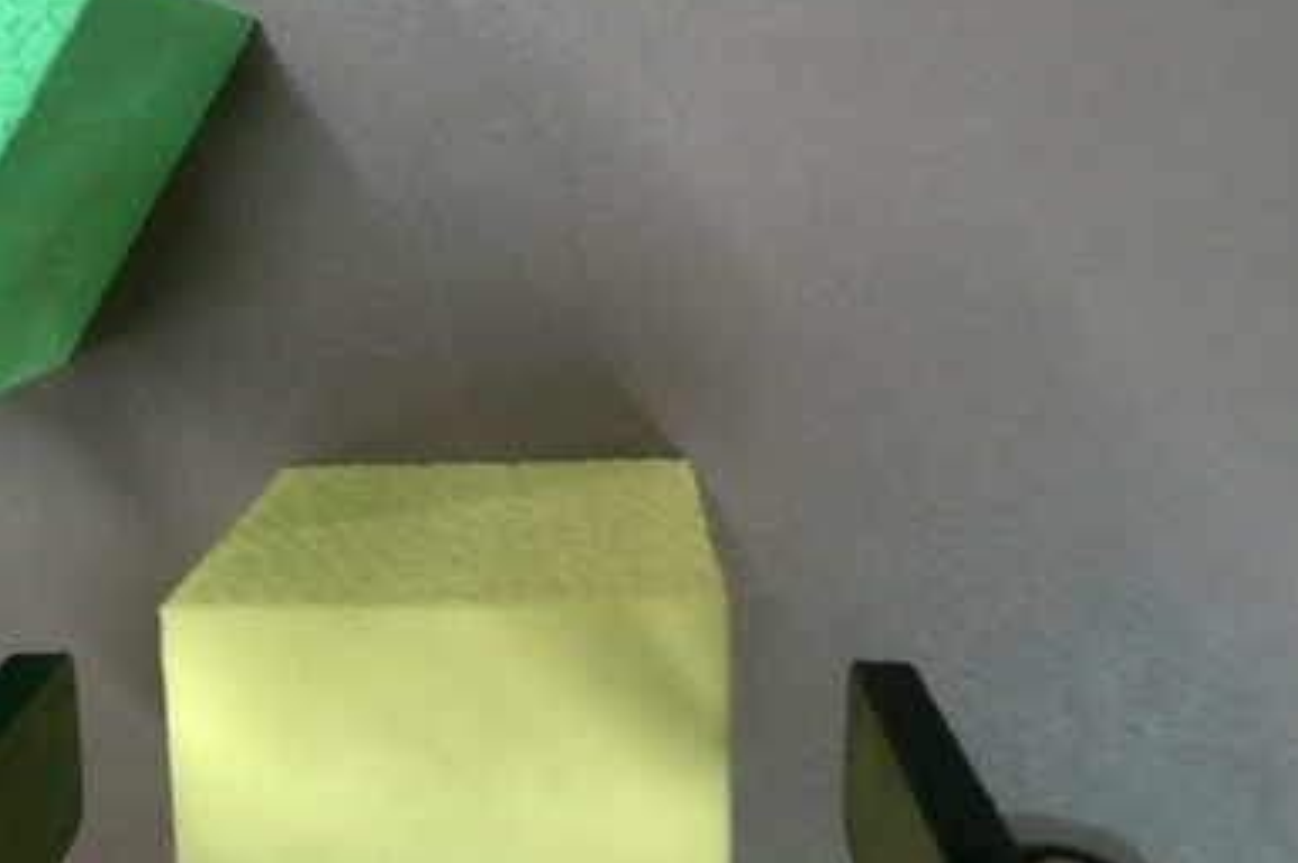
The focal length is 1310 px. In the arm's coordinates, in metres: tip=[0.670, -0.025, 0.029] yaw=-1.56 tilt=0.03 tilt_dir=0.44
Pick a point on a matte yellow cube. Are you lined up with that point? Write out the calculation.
Matte yellow cube: at (456, 750)
Where the gripper would land: (461, 734)
Offset right in the picture ≈ 0.002 m
Offset up in the picture ≈ 0.010 m
Picture right, in the arm's axes = (cos(yaw), sin(yaw)) = (cos(-1.56), sin(-1.56)) = (0.011, -1.000)
Picture up, in the arm's axes = (-sin(yaw), cos(yaw)) = (1.000, 0.011)
Move = offset right × picture right + offset up × picture up = 0.002 × (0.011, -1.000) + 0.010 × (1.000, 0.011) = (0.010, -0.002) m
Target = tip + move = (0.670, -0.025) + (0.010, -0.002) = (0.680, -0.027) m
Distance to move = √(0.010² + (-0.002)²) = 0.010 m
Lined up (within 0.02 m)? 0.010 < 0.02, so yes
